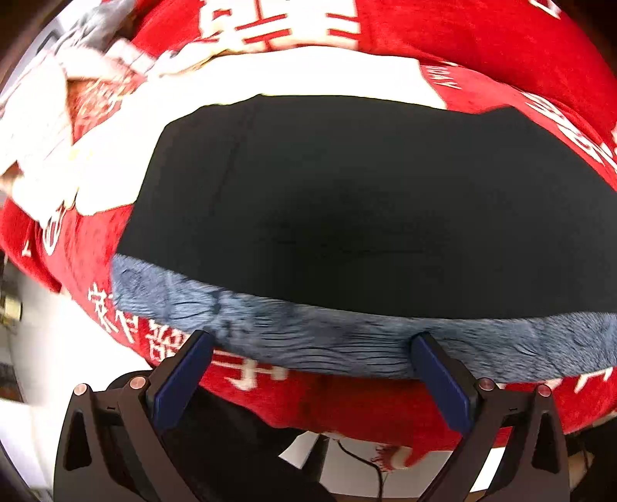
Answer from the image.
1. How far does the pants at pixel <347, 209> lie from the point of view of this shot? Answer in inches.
4.4 inches
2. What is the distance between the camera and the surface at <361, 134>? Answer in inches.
5.0 inches
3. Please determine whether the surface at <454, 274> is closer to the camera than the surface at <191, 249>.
yes
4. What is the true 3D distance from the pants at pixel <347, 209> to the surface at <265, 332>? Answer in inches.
2.8 inches
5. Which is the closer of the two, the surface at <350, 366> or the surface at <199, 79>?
the surface at <350, 366>
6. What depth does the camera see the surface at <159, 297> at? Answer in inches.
4.9 inches
